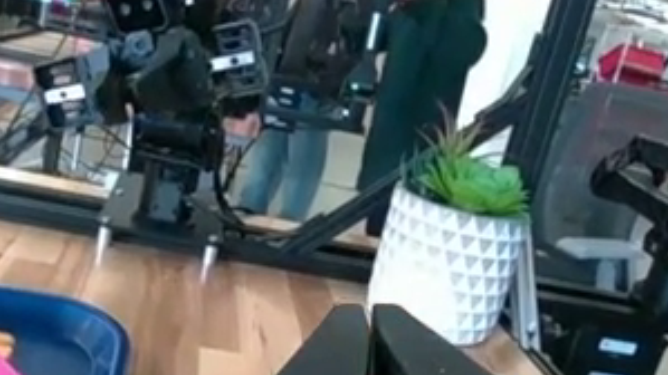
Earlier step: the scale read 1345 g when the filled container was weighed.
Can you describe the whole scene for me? A potted green succulent in a white, geometric-patterned pot stands on a wooden surface, with part of a blue tray at the left. Black robotic equipment and a dark metal frame are behind it, and someone in jeans is partly visible in the background. Dark gripper fingers show at the bottom edge.
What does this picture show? It shows a succulent in a white pot on a wooden surface, with a blue tray and black robotic equipment nearby.
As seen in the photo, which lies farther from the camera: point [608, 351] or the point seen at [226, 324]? Point [608, 351].
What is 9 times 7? It is 63.
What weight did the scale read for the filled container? The scale read 1345 g.
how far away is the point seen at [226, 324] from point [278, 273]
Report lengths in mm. 152mm.
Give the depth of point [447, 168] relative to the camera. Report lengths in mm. 683mm.
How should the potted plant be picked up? Grip the pot firmly by its sides and keep it upright, without squeezing the leaves.
